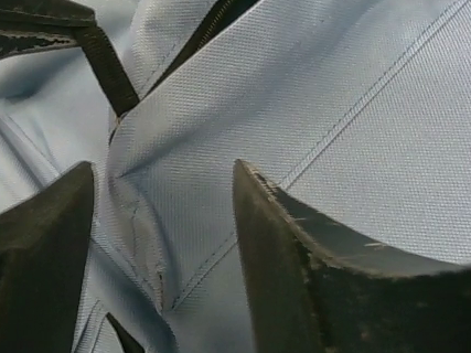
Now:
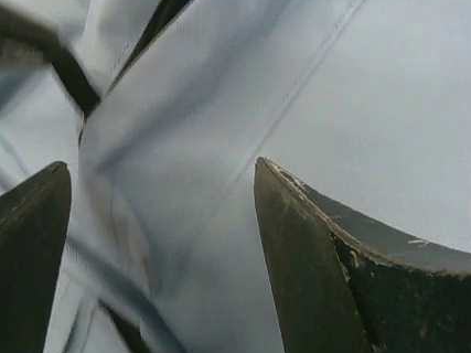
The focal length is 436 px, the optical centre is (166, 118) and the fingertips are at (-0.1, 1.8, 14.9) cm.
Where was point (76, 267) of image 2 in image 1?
[93, 274]
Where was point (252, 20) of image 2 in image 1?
[313, 35]
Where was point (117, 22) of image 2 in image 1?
[166, 21]
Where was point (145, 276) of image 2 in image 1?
[158, 292]
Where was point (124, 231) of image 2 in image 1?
[144, 241]
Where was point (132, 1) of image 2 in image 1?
[185, 1]
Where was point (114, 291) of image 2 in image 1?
[124, 306]
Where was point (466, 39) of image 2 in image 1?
out of view
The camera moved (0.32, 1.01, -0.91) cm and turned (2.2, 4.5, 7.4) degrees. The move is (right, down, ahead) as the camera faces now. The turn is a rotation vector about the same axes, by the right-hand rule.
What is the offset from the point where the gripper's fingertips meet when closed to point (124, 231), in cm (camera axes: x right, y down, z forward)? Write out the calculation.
In image 1: (144, 241)
Lens distortion: small
Corrected for the turn = (144, 241) rotated by (-2.2, -4.5, -7.4) degrees = (127, 264)
Disparity in y = 264 - 231 = 33 px
Pixels from centre = 264 - 118 = 146 px
Depth = (focal length × move down - pixels from centre × move ahead) / disparity = (436 × 1.01 - 146 × (-0.91)) / 33 = (440.36 - (-132.86)) / 33 = 573.22 / 33 = 17.4 cm
Right of the camera = (x - centre x) × depth / focal length = (124 - 166) × 17.4 / 436 = -1.7 cm
Down from the camera = (y - centre y) × depth / focal length = (231 - 118) × 17.4 / 436 = 4.5 cm
Offset = (right, down, depth) - fingertips = (-1.7, 4.5, 17.4) - (-0.1, 1.8, 14.9) = (-1.6, 2.7, 2.5) cm
Between the fingers? no
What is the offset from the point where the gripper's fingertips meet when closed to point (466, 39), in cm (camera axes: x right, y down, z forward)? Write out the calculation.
In image 1: out of view, so can't triangulate
Depth ≈ 17.3 cm
Right of the camera ≈ 12.1 cm
Down from the camera ≈ -3.2 cm
Offset = (right, down, depth) - fingertips = (12.1, -3.2, 17.3) - (-0.1, 1.8, 14.9) = (12.2, -5.0, 2.4) cm
Between the fingers? no
